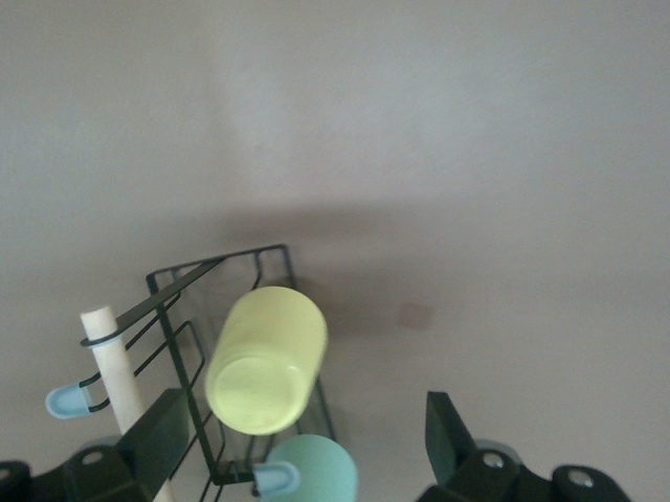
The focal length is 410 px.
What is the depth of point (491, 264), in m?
0.357
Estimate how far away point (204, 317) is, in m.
0.383
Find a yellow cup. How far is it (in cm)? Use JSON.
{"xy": [270, 347], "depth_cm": 23.7}
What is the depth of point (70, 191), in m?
0.364
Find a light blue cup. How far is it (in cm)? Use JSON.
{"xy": [308, 468], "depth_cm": 31.1}
